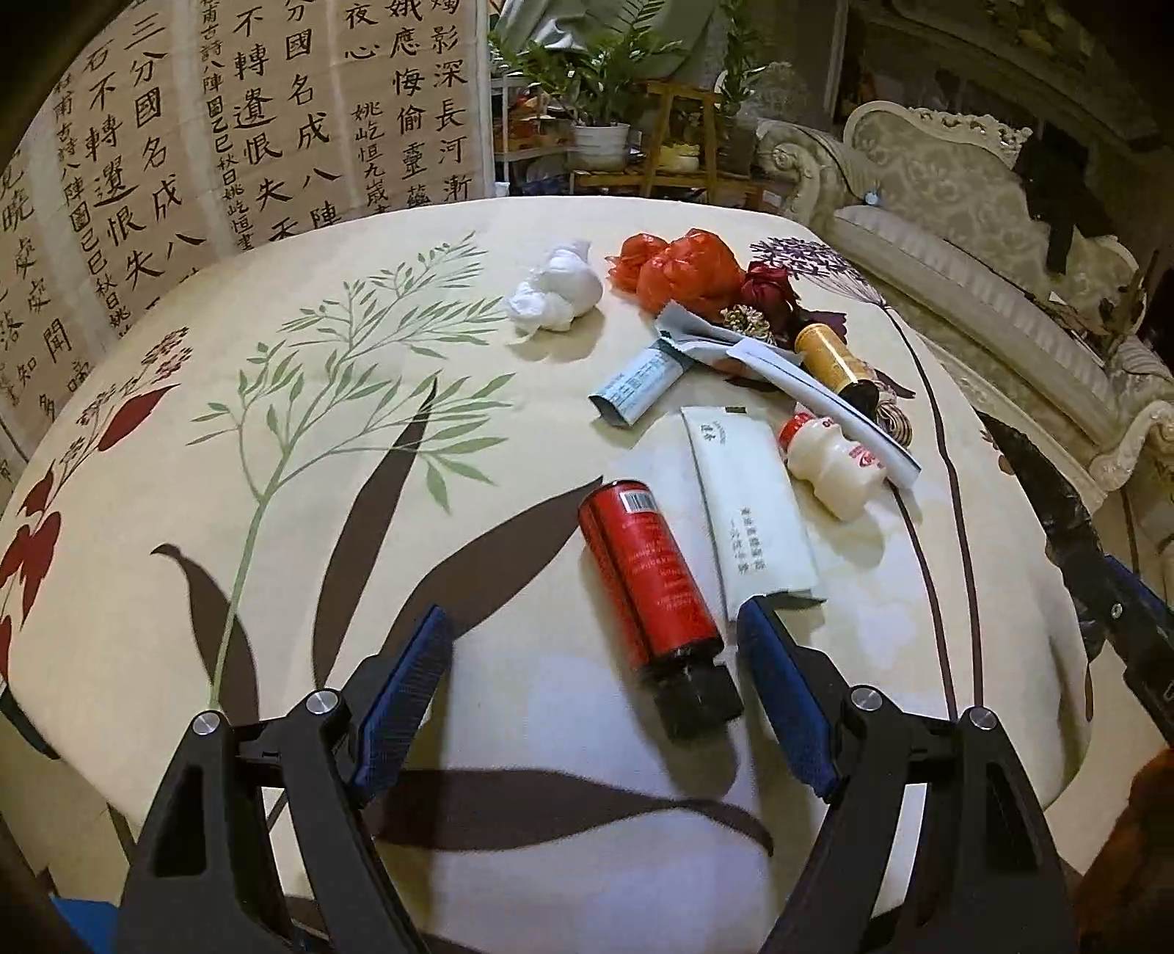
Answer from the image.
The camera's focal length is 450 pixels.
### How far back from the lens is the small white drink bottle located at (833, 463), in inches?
It's about 5.5 inches away.

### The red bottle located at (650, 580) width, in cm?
Maybe 2.2 centimeters.

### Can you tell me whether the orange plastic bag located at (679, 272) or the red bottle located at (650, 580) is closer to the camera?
Pretty sure it's the red bottle.

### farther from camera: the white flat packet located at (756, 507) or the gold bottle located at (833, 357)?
The farther one is the gold bottle.

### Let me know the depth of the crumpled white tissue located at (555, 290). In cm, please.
19.9 centimeters, roughly.

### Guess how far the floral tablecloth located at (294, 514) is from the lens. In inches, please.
About 5.6 inches.

